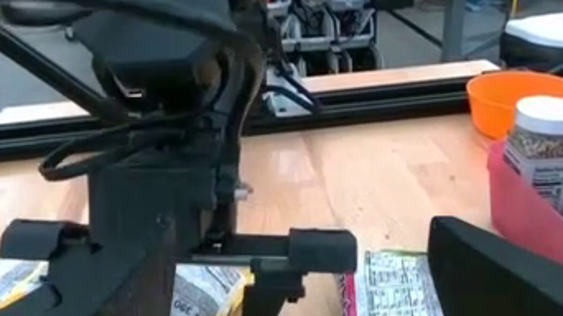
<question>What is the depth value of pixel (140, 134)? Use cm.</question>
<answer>Pixel (140, 134) appears at a camera distance of 26.0 centimeters.</answer>
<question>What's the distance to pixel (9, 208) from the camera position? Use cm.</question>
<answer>Looking through the camera, pixel (9, 208) is about 52.3 centimeters away.</answer>
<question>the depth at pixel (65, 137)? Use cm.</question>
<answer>In camera coordinates, pixel (65, 137) has a depth of 62.7 centimeters.</answer>
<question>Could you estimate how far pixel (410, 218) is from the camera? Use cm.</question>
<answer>Pixel (410, 218) appears at a camera distance of 47.7 centimeters.</answer>
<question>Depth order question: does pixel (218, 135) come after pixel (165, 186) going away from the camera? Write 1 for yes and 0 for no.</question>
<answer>1</answer>
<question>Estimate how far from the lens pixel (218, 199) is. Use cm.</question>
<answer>Along the camera's viewing axis, pixel (218, 199) is 24.8 centimeters out.</answer>
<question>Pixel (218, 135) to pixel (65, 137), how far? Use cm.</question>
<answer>The straight-line distance between pixel (218, 135) and pixel (65, 137) is 42.8 centimeters.</answer>
